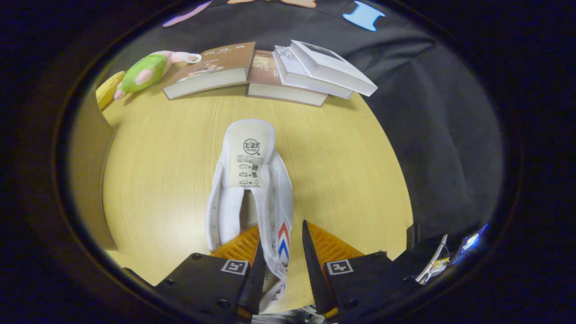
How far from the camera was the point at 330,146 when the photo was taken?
0.818 feet

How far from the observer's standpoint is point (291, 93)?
246mm

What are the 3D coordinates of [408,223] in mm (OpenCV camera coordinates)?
(278, 151, 240)

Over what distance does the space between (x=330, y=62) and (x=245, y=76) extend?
0.164 m

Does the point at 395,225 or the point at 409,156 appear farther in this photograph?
the point at 409,156

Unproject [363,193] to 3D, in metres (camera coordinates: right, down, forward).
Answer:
(0.126, 0.051, 0.230)

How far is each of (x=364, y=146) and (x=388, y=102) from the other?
492 millimetres

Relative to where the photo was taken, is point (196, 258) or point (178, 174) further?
point (178, 174)

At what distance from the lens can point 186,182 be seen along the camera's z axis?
155 mm

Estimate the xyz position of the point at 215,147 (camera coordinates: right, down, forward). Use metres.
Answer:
(-0.106, -0.033, 0.187)

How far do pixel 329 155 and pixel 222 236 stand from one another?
0.668 feet

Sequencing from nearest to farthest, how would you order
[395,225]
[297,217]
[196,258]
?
[196,258] < [297,217] < [395,225]

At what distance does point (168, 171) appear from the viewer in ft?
0.495

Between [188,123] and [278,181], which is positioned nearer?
[278,181]

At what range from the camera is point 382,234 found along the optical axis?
209 millimetres

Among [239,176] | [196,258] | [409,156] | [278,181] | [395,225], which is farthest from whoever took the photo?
[409,156]

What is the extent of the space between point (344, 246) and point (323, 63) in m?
0.293

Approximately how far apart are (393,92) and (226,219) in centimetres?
79.2

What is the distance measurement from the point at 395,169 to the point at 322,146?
20.6cm

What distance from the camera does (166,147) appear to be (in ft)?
0.525

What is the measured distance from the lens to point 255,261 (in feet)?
0.253

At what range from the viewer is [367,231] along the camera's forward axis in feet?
0.665

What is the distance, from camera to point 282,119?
24.1 centimetres
